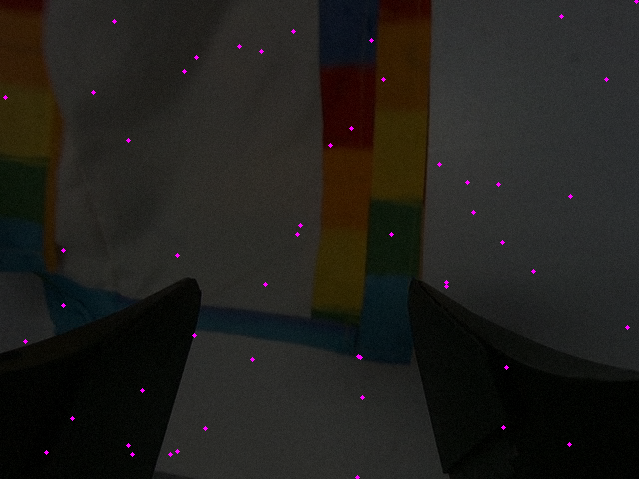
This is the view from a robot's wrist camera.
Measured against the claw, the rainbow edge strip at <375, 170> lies right.
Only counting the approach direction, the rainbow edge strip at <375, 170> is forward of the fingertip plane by 12.4 cm.
